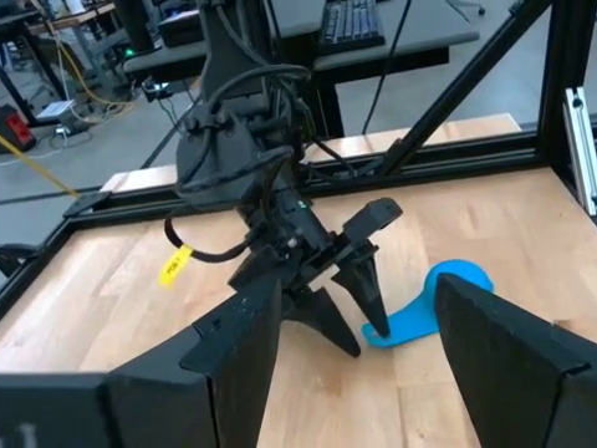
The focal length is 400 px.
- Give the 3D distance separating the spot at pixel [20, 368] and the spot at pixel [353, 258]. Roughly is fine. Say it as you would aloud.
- Three hundred ninety-six millimetres.
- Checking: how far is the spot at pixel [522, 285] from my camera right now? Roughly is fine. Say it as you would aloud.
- Three hundred eighty-two millimetres.
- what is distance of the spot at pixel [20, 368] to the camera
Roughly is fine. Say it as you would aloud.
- Four hundred sixty-one millimetres.
